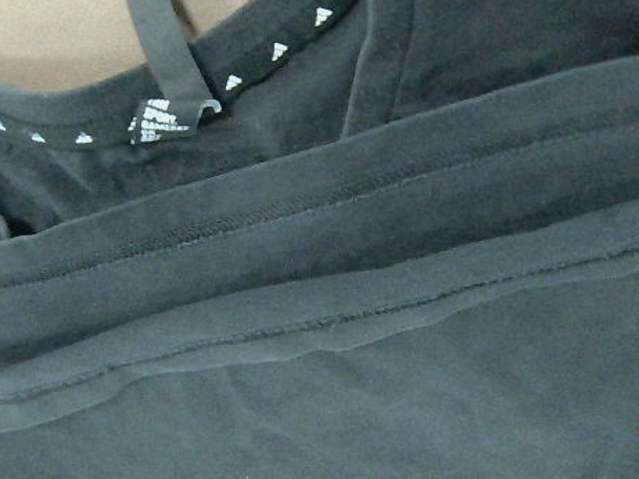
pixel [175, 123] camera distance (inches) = 8.3
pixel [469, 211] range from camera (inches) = 7.1
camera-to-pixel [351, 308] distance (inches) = 7.1
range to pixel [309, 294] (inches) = 7.3
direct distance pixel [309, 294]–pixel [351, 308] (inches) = 0.5
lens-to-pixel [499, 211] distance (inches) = 7.0
